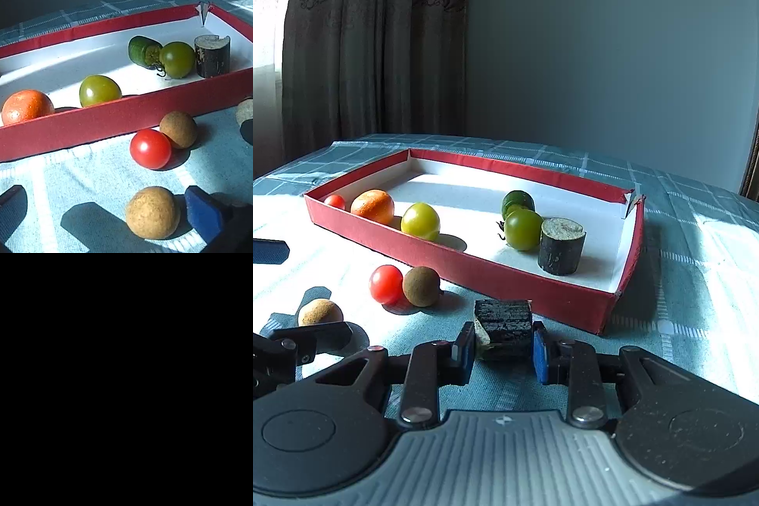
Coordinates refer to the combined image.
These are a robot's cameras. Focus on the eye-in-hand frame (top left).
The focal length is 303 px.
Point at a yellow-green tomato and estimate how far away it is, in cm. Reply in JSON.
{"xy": [100, 91], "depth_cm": 23.6}
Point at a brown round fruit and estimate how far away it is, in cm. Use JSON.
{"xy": [178, 130], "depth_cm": 19.4}
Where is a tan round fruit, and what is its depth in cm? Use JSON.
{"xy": [152, 213], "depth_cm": 14.1}
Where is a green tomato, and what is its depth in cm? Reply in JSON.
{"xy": [176, 59], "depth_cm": 27.2}
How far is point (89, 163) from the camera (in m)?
0.21
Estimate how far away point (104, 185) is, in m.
0.19
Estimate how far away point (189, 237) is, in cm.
14.6
